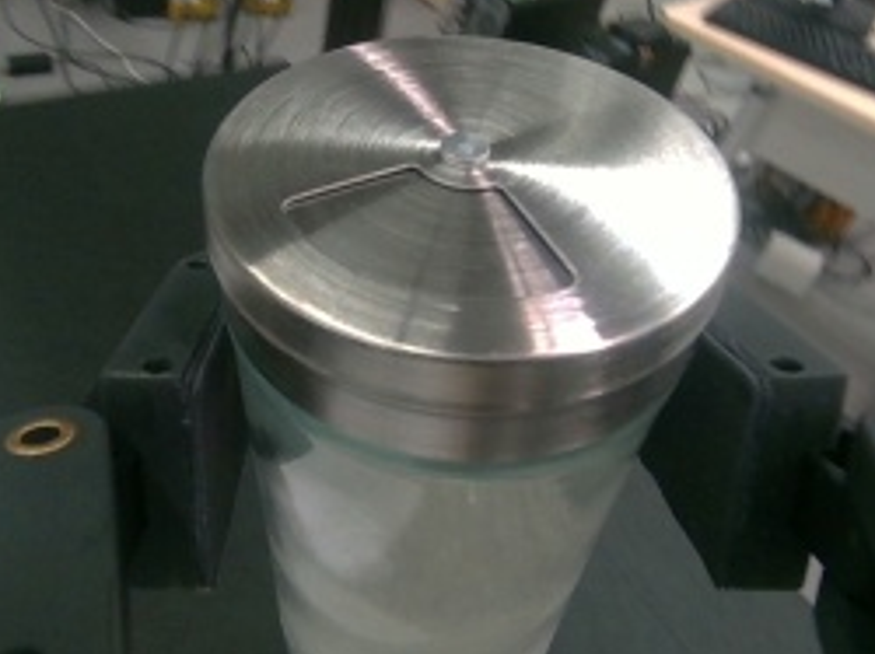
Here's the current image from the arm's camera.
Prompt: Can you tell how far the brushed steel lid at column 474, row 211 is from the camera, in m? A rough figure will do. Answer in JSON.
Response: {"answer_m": 0.08}

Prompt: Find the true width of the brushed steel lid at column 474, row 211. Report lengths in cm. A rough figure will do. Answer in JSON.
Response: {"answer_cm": 5}

